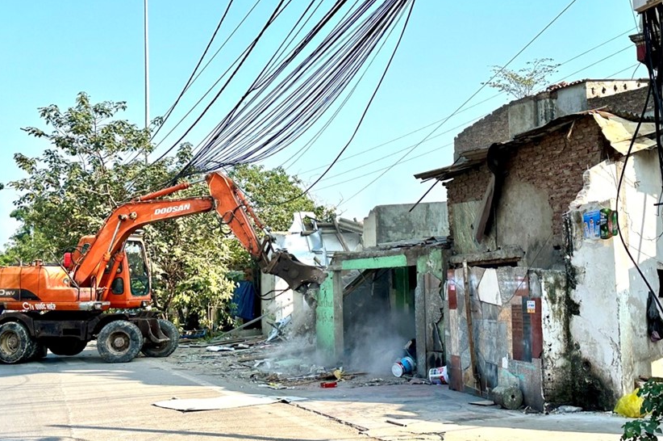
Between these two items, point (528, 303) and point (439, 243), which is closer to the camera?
point (528, 303)

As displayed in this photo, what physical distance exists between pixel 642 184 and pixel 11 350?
52.9ft

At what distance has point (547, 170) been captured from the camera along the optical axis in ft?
40.7

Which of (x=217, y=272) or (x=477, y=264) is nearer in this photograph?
(x=477, y=264)

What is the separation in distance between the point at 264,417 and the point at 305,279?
16.8ft

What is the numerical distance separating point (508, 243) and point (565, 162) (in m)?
2.21

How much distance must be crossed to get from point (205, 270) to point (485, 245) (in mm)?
13955

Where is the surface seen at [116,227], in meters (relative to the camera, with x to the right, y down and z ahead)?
(-5.89, 0.19, 18.83)

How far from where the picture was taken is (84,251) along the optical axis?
64.0ft

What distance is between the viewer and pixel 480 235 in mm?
14069

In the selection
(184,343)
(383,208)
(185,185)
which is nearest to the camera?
(185,185)

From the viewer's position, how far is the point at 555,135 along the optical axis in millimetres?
12162

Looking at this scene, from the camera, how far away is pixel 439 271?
14.9 m

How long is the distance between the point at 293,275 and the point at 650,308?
7473 millimetres

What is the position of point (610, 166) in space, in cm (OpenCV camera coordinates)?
(450, -86, 1106)

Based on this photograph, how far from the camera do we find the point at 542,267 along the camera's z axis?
12.4m

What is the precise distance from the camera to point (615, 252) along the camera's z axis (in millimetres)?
10381

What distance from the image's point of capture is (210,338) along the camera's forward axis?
85.5 feet

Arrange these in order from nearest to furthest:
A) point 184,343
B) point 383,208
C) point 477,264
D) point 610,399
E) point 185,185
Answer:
point 610,399, point 477,264, point 185,185, point 383,208, point 184,343

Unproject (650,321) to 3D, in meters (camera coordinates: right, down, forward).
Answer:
(4.91, 1.55, 10.56)

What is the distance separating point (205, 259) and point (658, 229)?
18276 millimetres

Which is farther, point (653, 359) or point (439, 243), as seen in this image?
point (439, 243)

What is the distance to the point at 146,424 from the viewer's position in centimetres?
983
